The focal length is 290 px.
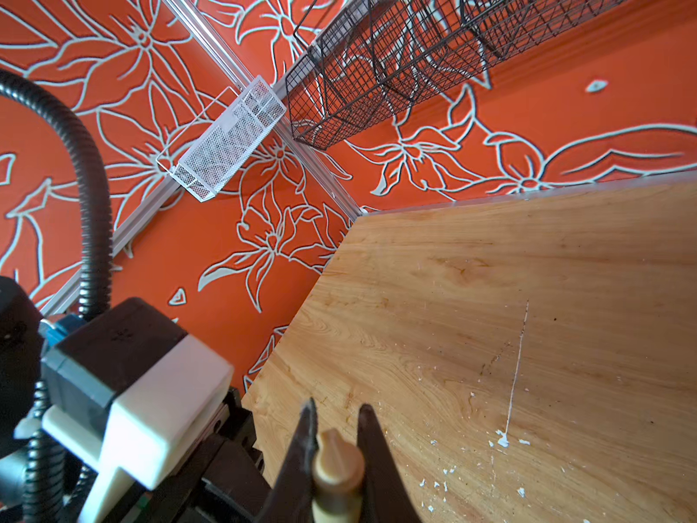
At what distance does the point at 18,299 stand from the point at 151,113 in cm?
64.8

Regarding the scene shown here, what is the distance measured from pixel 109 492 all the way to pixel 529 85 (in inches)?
22.09

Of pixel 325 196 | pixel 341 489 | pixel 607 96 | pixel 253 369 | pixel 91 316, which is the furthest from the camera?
pixel 325 196

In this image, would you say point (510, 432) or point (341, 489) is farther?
point (510, 432)

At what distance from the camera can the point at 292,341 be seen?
28.72 inches

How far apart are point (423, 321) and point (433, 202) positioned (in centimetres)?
32.3

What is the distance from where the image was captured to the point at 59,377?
0.267 feet

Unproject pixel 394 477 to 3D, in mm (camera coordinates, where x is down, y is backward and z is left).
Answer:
(45, -67, -10)

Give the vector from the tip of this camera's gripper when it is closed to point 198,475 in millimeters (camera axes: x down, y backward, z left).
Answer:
(43, -37, 64)

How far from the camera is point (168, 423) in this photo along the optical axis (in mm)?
83

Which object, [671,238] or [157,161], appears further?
[157,161]

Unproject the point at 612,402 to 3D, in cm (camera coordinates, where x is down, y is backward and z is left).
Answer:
(12.9, -30.0, -25.8)

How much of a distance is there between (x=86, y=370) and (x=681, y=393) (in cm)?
42.6

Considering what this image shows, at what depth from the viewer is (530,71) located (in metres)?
0.41

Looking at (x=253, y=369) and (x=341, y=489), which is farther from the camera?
(x=253, y=369)

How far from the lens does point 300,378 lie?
0.63m

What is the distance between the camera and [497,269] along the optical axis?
18.63 inches

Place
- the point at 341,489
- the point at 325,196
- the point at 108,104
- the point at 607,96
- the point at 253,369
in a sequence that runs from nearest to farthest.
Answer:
the point at 341,489, the point at 607,96, the point at 108,104, the point at 253,369, the point at 325,196

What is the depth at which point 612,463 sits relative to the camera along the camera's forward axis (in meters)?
0.28

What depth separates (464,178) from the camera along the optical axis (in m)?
0.61

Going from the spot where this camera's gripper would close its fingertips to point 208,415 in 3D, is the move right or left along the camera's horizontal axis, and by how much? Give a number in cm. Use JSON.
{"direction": "left", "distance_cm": 4.4}

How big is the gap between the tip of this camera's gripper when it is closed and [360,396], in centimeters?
43.5

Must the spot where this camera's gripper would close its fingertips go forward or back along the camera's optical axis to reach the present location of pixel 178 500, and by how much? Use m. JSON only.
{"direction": "forward", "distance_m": 0.029}

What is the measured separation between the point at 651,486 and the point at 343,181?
77.5cm

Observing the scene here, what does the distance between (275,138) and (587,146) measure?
2.222 ft

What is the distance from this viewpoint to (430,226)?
2.143 feet

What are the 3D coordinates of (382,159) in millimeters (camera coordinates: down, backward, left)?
(-230, -704, -81)
